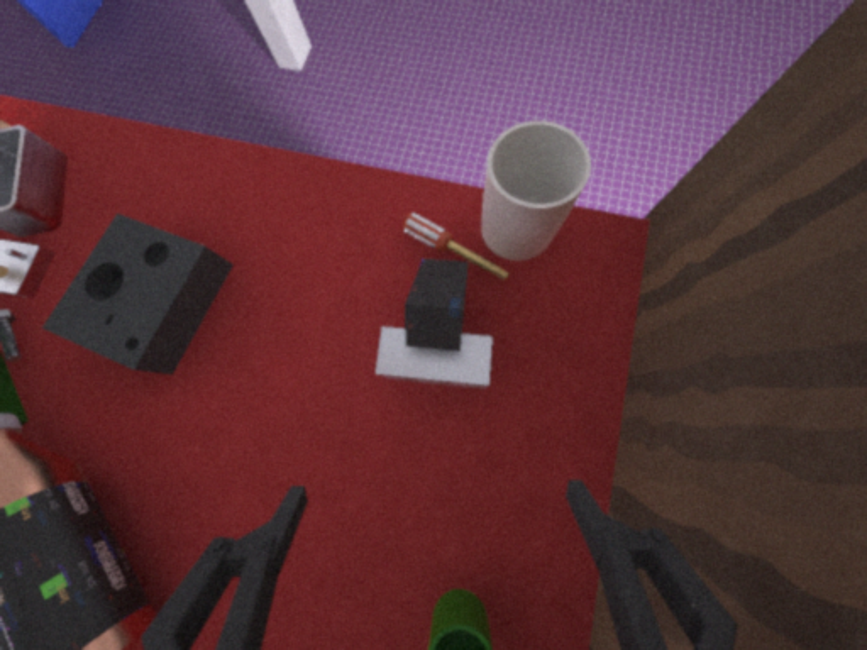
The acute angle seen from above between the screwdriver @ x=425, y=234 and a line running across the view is 33 degrees.
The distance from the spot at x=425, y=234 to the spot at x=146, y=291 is 25.1 cm.
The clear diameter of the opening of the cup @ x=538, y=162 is 6.7 cm.
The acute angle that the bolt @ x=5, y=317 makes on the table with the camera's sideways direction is 57 degrees.
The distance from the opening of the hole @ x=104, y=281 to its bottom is 2.3 cm.
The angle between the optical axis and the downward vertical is 14 degrees.
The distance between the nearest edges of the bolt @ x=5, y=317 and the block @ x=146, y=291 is 6.2 cm.
